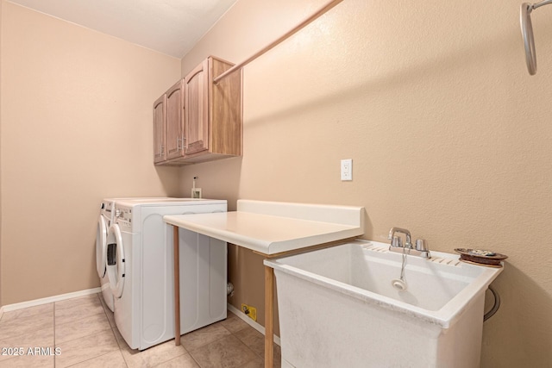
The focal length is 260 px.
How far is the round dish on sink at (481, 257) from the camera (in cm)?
85.9
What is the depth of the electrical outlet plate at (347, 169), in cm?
134.2
